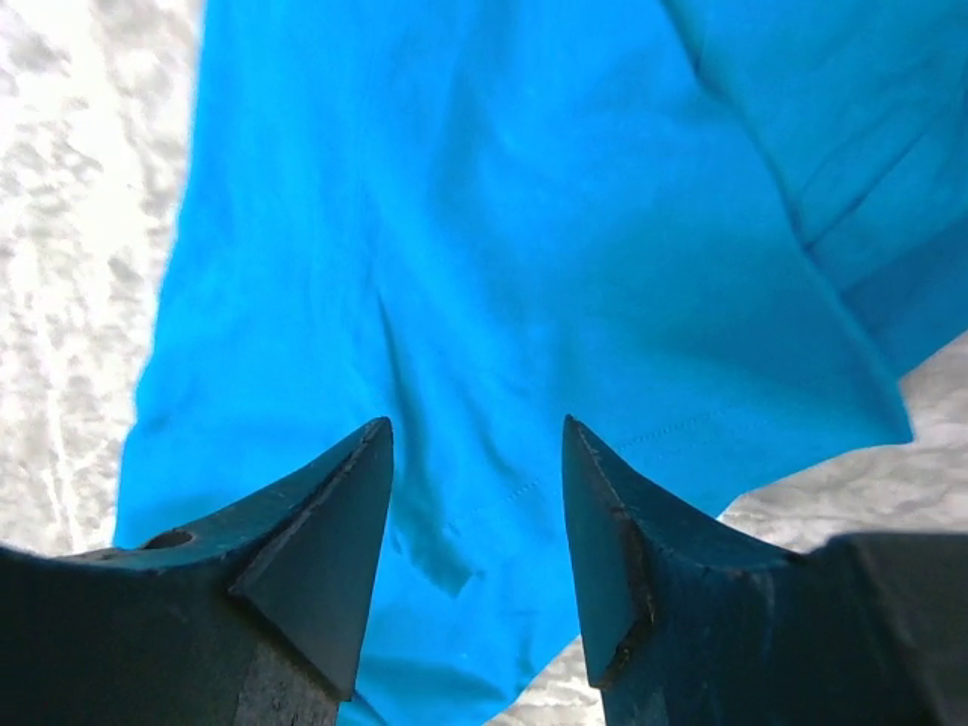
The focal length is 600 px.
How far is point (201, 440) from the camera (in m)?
0.26
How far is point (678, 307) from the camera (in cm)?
17.6
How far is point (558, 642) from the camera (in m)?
0.24
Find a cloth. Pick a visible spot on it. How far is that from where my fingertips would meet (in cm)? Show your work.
Where the fingertips would meet: at (474, 434), depth: about 14.9 cm
Cloth: at (670, 223), depth: about 16.9 cm
Forward = object depth - fingertip depth = 16.9 - 14.9 = 2.0 cm
Right of the fingertips: about 5.5 cm
Down from the fingertips: about -5.7 cm
Straight-line distance = sqrt(forward^2 + right^2 + down^2) = sqrt(2.0^2 + 5.5^2 + (-5.7)^2) = 8.2 cm
